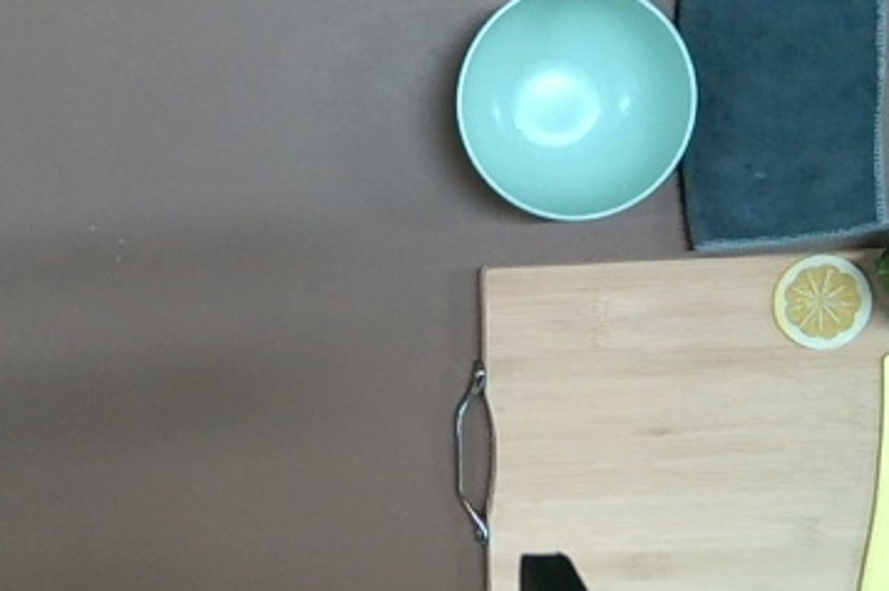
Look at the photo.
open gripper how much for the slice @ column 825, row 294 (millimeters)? 59 mm
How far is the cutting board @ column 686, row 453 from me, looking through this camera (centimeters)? 59.4 cm
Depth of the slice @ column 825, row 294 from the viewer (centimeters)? 57.9 cm
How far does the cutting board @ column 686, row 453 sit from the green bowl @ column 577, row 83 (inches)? 9.4 in
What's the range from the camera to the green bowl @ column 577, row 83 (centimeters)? 57.3 cm
